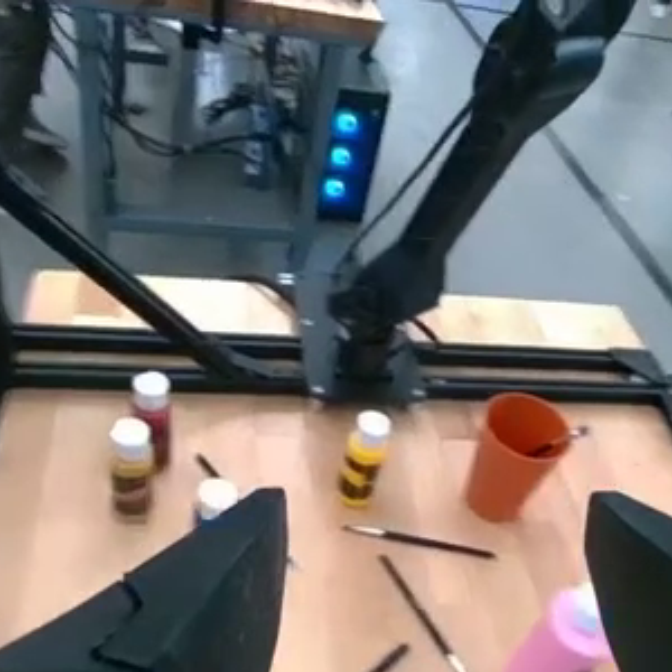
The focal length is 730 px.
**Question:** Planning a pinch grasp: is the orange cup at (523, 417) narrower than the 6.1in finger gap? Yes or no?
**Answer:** yes

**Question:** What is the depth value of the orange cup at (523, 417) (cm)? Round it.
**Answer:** 68cm

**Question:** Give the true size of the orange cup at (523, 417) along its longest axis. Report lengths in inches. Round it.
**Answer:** 5in

